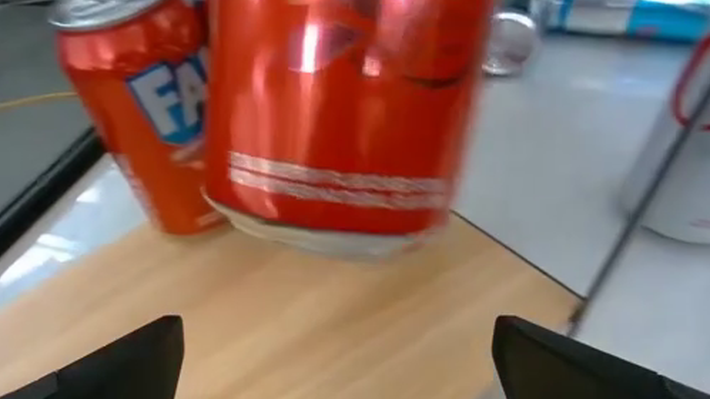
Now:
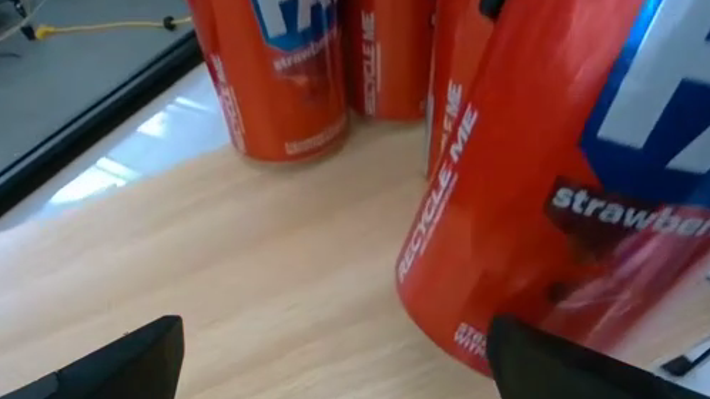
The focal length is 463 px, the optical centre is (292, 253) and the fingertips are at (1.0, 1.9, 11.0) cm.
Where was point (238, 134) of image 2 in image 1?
[153, 214]
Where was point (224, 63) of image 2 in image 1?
[127, 158]
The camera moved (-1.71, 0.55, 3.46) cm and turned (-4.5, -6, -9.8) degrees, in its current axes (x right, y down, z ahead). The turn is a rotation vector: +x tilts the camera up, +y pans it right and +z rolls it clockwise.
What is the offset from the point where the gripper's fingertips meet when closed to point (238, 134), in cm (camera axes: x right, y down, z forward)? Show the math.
Same point in image 1: (153, 214)
Lens distortion: small
Corrected for the turn = (153, 214) rotated by (4.5, 6, 9.8) degrees = (214, 160)
Disparity in y = 160 - 134 = 26 px
Pixels from centre = 160 - 253 = -93 px
Depth = (focal length * move down - pixels from centre * move ahead) / disparity = (463 * 0.55 - (-93) * 3.46) / 26 = (254.65 - (-321.78)) / 26 = 576.43 / 26 = 22.2 cm
Right of the camera = (x - centre x) * depth / focal length = (238 - 292) * 22.2 / 463 = -2.6 cm
Down from the camera = (y - centre y) * depth / focal length = (134 - 253) * 22.2 / 463 = -5.7 cm
Offset = (right, down, depth) - fingertips = (-2.6, -5.7, 22.2) - (1.0, 1.9, 11.0) = (-3.6, -7.6, 11.2) cm
Would closing now pinch that exact spot? no
